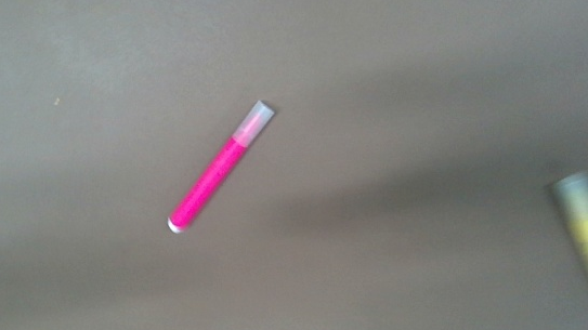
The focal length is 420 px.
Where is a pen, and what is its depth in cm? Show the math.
Location: (220, 168)
Edges: (172, 230), (268, 105)
Apparent span = √((268 − 172)² + (230 − 105)²) = 158 px
Real span ≈ 13.6 cm
Depth = focal length × real span / apparent span = 420 × 13.6 / 158 = 36.2 cm
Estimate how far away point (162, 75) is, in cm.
33.8
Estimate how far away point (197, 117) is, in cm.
34.6
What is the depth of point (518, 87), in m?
0.312
